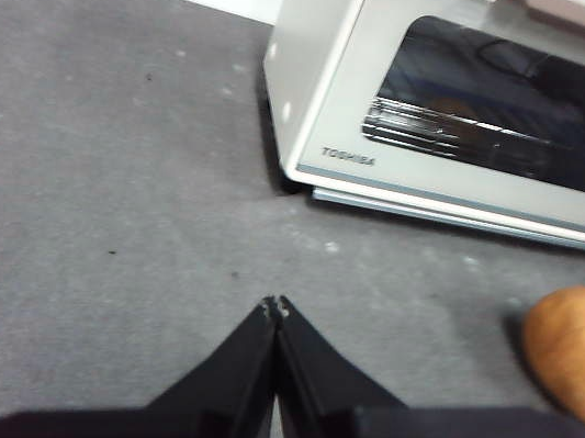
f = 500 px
Please give the horizontal and the vertical move that line up the jaws with the beige handle. (Unit: cm) Digits only. Positive means right and up.
Answer: [14.6, 8.0]
How far in front of the tool tip does the beige handle sit along the gripper's pointing direction, ignoring sideways offset, in cm? Digits only.
Answer: 18.7
